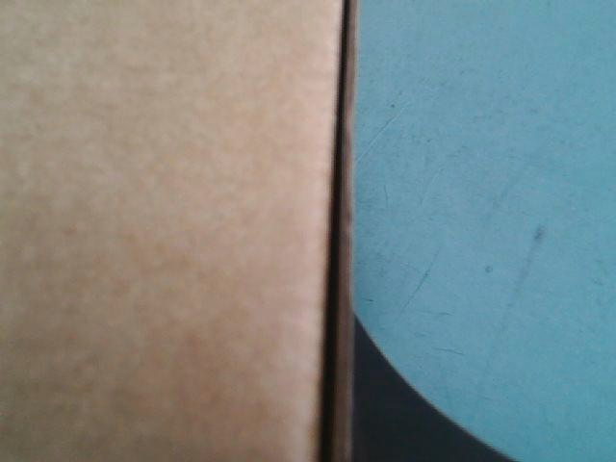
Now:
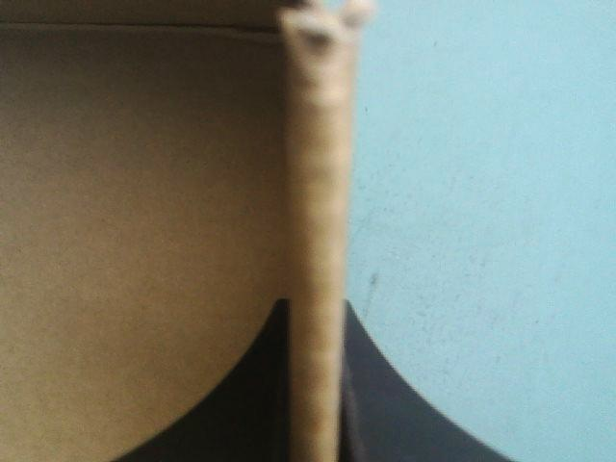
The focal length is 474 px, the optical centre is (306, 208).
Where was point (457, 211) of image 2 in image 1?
out of view
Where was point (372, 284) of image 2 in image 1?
[536, 239]
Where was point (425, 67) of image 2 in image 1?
out of view
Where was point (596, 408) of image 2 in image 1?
out of view
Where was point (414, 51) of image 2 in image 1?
out of view
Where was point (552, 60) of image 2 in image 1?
out of view
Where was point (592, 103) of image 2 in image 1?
out of view
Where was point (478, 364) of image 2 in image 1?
out of view
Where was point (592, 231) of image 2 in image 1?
out of view
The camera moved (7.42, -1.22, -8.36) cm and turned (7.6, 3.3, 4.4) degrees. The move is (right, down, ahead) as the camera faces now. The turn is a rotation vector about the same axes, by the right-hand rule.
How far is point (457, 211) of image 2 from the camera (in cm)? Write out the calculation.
Match in image 1: out of view, so can't triangulate
Depth by eye ≈ 39.6 cm
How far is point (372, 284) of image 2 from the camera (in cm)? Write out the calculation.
Match in image 1: (536, 239)
Lens distortion: small
With the camera's turn undone = (536, 239) rotated by (-7.6, -3.3, -4.4) degrees = (510, 285)
Parallax in x = 510 - 372 = 138 px
Pixels from centre = 510 - 306 = 204 px
Depth = (focal length · move right - pixels from centre · move ahead) / parallax = (474 · 7.42 - 204 · (-8.36)) / 138 = (3517.08 - (-1705.44)) / 138 = 5222.52 / 138 = 37.8 cm
